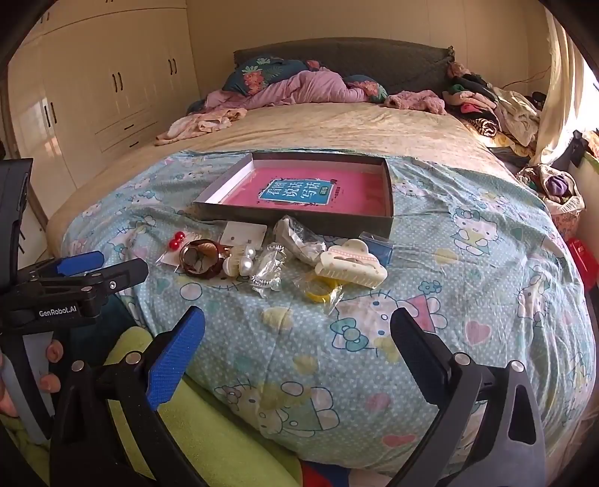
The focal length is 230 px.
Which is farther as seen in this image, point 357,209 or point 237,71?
point 237,71

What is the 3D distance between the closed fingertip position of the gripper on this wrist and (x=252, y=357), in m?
0.114

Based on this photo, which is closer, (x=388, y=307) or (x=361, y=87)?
(x=388, y=307)

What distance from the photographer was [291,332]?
21.4 cm

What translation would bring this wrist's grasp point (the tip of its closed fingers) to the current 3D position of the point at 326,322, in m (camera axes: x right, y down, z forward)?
(0.027, 0.040, 0.091)

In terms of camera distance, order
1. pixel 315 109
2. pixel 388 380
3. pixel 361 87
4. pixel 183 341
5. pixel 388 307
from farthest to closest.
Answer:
pixel 361 87 > pixel 315 109 > pixel 388 307 > pixel 388 380 > pixel 183 341

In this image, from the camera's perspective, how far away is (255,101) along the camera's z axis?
1.366 meters

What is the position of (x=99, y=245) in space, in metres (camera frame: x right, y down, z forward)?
(-0.417, -0.001, 0.351)

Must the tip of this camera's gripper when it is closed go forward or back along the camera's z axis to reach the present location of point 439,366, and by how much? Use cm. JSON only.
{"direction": "back", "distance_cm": 6.7}

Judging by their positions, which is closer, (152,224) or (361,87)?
(152,224)

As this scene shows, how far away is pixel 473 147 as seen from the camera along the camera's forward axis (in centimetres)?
63.6

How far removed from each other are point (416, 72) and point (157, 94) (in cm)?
261.1

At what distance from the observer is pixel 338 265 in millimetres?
228

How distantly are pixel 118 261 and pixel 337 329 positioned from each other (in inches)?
15.60

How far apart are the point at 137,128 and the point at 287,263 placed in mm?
2517

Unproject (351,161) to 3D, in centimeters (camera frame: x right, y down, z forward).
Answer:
(11.2, -17.5, 44.7)

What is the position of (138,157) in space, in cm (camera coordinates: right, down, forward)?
(-79.6, -44.5, 88.7)

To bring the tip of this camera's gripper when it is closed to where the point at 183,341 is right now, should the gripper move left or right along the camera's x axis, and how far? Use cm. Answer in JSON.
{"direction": "left", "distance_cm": 5.1}

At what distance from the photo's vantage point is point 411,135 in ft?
2.304

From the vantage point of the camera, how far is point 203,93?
2341 mm

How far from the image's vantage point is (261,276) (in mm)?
252

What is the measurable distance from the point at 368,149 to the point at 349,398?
23.35 inches

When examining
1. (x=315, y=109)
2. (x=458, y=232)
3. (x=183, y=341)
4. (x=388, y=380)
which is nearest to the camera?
(x=183, y=341)

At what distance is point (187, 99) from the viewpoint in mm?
2212

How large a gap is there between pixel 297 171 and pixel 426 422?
0.480 metres

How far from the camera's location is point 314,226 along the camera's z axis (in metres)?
0.302

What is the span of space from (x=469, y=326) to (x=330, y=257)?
6.81 inches
